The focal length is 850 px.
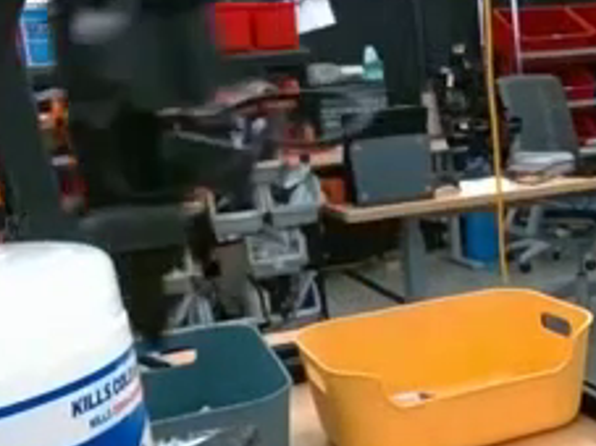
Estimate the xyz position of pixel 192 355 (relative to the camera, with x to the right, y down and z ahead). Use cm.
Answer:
(-8.4, 11.0, 71.2)

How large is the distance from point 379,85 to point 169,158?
168.91 inches

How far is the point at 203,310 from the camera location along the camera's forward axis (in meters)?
2.366

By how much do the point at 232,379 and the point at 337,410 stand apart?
0.444 feet

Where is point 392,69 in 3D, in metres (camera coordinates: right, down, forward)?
(0.550, -0.860, 4.897)

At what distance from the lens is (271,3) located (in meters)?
2.384

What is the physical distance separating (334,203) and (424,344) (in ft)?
5.891

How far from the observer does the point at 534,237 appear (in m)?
3.714

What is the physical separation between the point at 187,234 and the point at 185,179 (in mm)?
67

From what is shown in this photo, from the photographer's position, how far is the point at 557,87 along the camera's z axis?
3457mm

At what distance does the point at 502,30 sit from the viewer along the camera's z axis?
15.721 feet

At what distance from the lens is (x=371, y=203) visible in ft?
7.954

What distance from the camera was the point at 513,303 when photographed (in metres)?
0.676

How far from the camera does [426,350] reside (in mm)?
685

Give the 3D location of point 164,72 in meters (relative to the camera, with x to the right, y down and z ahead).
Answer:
(-0.068, -0.078, 0.476)

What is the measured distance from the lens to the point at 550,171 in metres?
2.696
